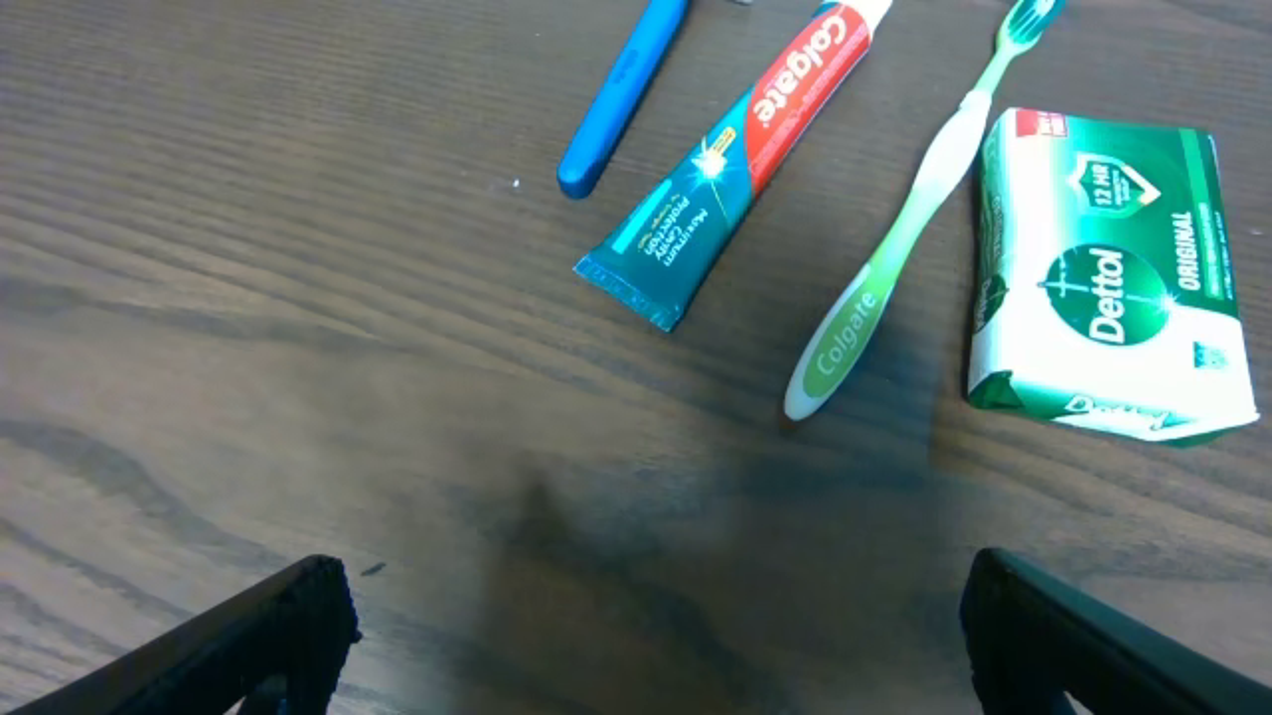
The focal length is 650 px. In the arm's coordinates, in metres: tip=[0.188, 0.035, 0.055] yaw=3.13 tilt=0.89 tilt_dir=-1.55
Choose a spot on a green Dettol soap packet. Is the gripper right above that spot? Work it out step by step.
Green Dettol soap packet: pixel (1106, 320)
Spot straight below the gripper: (644, 614)
Gap right in the image ≈ 0.109 m
Gap up in the image ≈ 0.063 m
Image right, in the arm's axes = (cos(yaw), sin(yaw)) = (cos(3.13), sin(3.13)) = (-1.000, 0.012)
Image up, in the arm's axes = (-sin(yaw), cos(yaw)) = (-0.012, -1.000)
Move = gap right × image right + gap up × image up = 0.109 × (-1.000, 0.012) + 0.063 × (-0.012, -1.000) = (-0.110, -0.062) m
Goal = tip + move = (0.188, 0.035) + (-0.110, -0.062) = (0.078, -0.027) m
Length of the move = √((-0.110)² + (-0.062)²) = 0.126 m
Lined up (within 0.02 m)? 0.126 ≥ 0.02, so no
